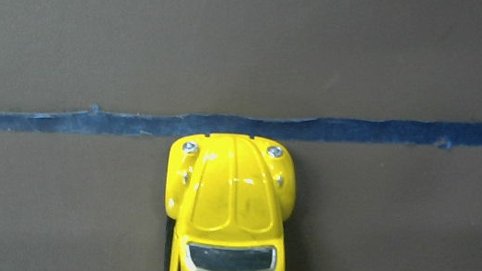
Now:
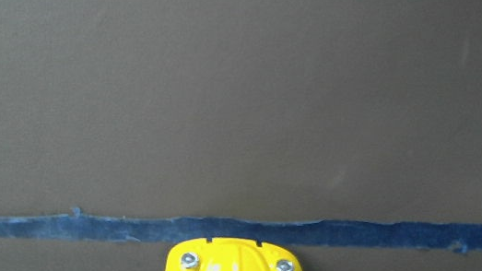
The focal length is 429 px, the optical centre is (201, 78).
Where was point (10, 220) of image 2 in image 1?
[35, 116]
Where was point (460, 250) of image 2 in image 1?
[444, 146]
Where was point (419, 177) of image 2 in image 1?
[408, 79]
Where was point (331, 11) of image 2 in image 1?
out of view
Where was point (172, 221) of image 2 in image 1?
[182, 118]
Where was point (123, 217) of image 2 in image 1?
[137, 114]
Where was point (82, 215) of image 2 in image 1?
[100, 112]
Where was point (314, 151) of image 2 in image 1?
[311, 56]
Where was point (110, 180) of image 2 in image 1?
[124, 80]
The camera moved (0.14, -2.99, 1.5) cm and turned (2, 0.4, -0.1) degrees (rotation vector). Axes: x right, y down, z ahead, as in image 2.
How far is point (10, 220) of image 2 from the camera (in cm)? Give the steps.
Same point in image 1: (35, 116)
Lens distortion: small
Corrected for the turn = (35, 116) rotated by (-2, -0.4, 0.1) degrees = (31, 131)
Disparity in y = 131 − 220 = -89 px
Pixels from centre = 131 − 78 = 53 px
Depth = (focal length × move down − pixels from centre × move ahead) / disparity = (429 × (-2.99) − 53 × 1.5) / (-89) = (-1282.71 − 79.5) / (-89) = -1362.21 / (-89) = 15.3 cm
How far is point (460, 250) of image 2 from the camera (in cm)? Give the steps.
Same point in image 1: (444, 146)
Lens distortion: small
Corrected for the turn = (444, 146) rotated by (-2, -0.4, 0.1) degrees = (441, 162)
Disparity in y = 162 − 250 = -88 px
Pixels from centre = 162 − 78 = 84 px
Depth = (focal length × move down − pixels from centre × move ahead) / disparity = (429 × (-2.99) − 84 × 1.5) / (-88) = (-1282.71 − 126) / (-88) = -1408.71 / (-88) = 16.0 cm
